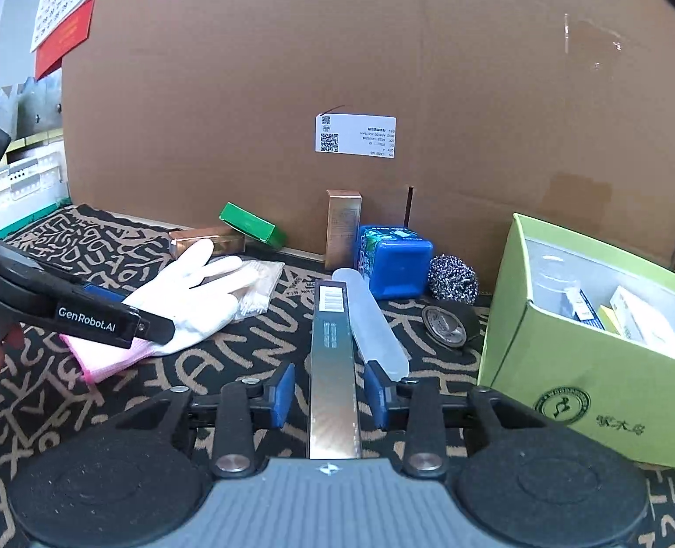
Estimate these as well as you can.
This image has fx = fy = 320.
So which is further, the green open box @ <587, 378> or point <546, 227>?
point <546, 227>
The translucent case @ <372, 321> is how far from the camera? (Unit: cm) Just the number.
24.0
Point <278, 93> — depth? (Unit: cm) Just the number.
29.6
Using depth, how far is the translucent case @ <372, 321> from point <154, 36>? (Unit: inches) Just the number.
17.5
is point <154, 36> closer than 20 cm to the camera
no
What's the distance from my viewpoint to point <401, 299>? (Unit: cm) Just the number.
29.0
